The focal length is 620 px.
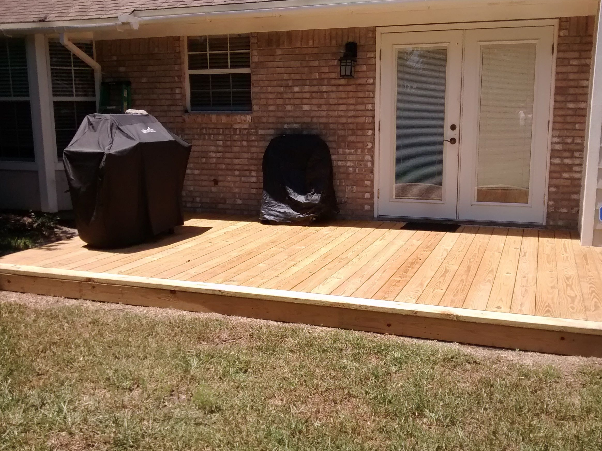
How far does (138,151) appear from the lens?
5.93 m

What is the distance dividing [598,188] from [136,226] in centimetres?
448

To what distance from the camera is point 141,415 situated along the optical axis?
3.11 meters

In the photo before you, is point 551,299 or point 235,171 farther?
point 235,171

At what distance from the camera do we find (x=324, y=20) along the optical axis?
7184mm

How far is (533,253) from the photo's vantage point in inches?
225

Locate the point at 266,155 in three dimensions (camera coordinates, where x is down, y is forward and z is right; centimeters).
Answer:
(-86, 759, -42)

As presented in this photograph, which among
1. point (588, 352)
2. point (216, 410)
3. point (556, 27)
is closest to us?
point (216, 410)

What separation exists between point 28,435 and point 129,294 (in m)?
2.06

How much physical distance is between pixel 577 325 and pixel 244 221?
4626 mm

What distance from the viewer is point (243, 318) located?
457cm

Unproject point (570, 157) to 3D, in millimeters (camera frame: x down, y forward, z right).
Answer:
(-731, 6633, 2910)

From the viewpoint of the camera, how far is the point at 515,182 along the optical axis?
6923 mm

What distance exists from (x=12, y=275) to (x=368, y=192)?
13.2ft

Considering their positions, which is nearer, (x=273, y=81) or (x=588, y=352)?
(x=588, y=352)

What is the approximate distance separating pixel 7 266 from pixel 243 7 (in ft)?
12.3

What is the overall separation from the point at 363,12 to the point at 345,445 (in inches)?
206

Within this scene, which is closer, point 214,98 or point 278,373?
point 278,373

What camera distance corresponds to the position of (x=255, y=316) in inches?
179

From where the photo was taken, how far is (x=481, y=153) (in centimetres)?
700

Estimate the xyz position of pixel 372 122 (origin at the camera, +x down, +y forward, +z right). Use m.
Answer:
(-1.23, 7.32, 0.85)

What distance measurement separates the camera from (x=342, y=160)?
24.7ft

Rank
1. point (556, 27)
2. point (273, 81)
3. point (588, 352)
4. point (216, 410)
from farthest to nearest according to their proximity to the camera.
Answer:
1. point (273, 81)
2. point (556, 27)
3. point (588, 352)
4. point (216, 410)
